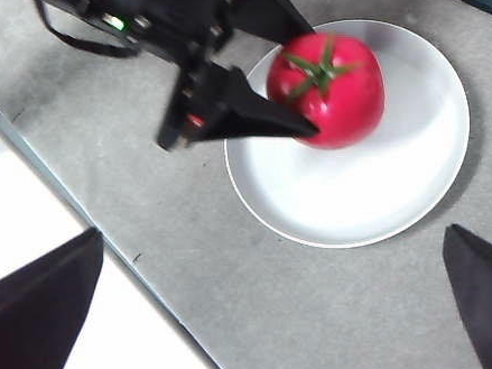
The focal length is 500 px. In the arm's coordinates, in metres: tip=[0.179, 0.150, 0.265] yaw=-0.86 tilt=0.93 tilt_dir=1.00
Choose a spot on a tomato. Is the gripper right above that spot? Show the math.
Tomato: pixel (326, 91)
Where the gripper would land: (408, 344)
Offset right in the image ≈ -0.019 m
Offset up in the image ≈ 0.128 m
Image right, in the arm's axes = (cos(yaw), sin(yaw)) = (cos(-0.86), sin(-0.86)) = (0.652, -0.758)
Image up, in the arm's axes = (-sin(yaw), cos(yaw)) = (0.758, 0.652)
Move = offset right × image right + offset up × image up = -0.019 × (0.652, -0.758) + 0.128 × (0.758, 0.652) = (0.085, 0.098) m
Target = tip + move = (0.179, 0.150) + (0.085, 0.098) = (0.264, 0.248) m
Length of the move = √(0.085² + 0.098²) = 0.130 m
Lined up (within 0.02 m)? 0.130 ≥ 0.02, so no
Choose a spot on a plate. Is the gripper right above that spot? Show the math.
Plate: pixel (421, 157)
Where the gripper would land: (408, 344)
Offset right in the image ≈ 0.025 m
Offset up in the image ≈ 0.121 m
Image right, in the arm's axes = (cos(yaw), sin(yaw)) = (cos(-0.86), sin(-0.86)) = (0.652, -0.758)
Image up, in the arm's axes = (-sin(yaw), cos(yaw)) = (0.758, 0.652)
Move = offset right × image right + offset up × image up = 0.025 × (0.652, -0.758) + 0.121 × (0.758, 0.652) = (0.108, 0.060) m
Target = tip + move = (0.179, 0.150) + (0.108, 0.060) = (0.287, 0.210) m
Length of the move = √(0.108² + 0.060²) = 0.124 m
Lined up (within 0.02 m)? 0.124 ≥ 0.02, so no
